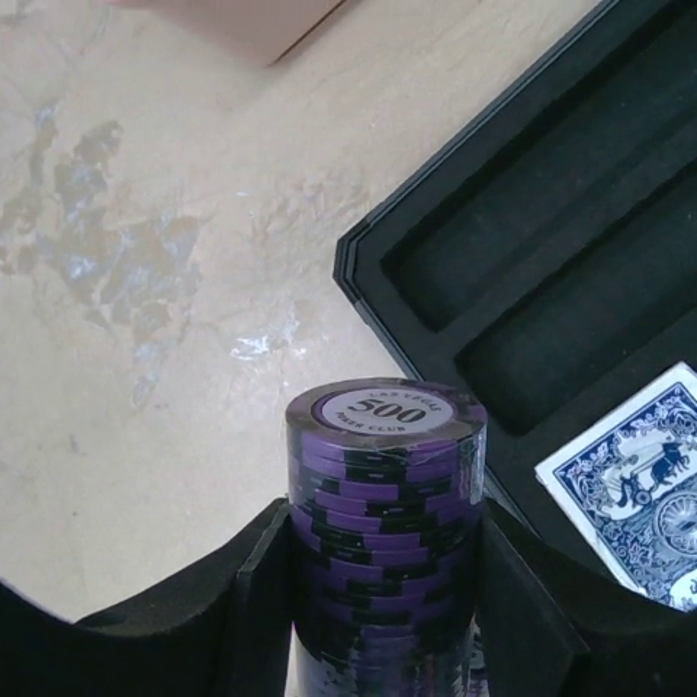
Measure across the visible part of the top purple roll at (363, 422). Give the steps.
Actual span ≈ 3.7 cm
Edges: (286, 422), (485, 422)
Span in the image = 485 - 286 = 199 px
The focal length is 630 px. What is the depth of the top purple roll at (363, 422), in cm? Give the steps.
Distance from the camera = focal length · actual span / span in the image = 630 · 3.7 / 199 = 11.7 cm
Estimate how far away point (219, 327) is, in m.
0.348
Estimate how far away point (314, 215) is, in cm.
32.9
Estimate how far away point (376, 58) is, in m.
0.317
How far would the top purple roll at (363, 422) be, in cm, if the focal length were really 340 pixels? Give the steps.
Distance from the camera = focal length · actual span / span in the image = 340 · 3.7 / 199 = 6.3 cm
